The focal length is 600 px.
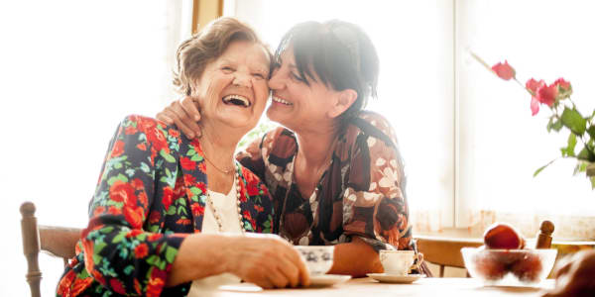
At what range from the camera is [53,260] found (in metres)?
2.95

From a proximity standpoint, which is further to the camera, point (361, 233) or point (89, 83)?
point (89, 83)

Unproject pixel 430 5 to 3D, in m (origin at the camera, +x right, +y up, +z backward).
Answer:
(0.89, 0.95, -4.01)

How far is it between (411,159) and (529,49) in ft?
3.26

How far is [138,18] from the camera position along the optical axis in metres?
3.41

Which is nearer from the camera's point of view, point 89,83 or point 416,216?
point 89,83

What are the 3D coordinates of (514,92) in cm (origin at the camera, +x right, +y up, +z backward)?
(135, 35, -376)

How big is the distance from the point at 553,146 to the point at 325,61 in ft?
7.75

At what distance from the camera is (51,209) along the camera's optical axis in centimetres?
284

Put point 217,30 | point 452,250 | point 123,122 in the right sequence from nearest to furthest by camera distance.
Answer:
point 123,122
point 217,30
point 452,250

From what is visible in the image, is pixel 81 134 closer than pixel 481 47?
Yes

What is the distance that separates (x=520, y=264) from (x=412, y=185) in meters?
2.77

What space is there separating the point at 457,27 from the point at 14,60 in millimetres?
2701

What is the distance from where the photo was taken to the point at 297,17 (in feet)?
13.6

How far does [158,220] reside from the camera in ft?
4.25

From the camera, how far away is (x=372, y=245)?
4.77 ft

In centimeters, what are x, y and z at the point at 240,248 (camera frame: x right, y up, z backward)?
(-9, -15, -92)

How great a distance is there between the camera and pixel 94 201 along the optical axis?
113cm

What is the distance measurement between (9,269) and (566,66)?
320 centimetres

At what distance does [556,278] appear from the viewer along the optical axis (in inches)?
28.0

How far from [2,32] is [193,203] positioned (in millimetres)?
1810

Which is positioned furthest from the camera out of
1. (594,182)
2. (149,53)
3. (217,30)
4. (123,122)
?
(149,53)

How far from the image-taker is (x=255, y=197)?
65.4 inches
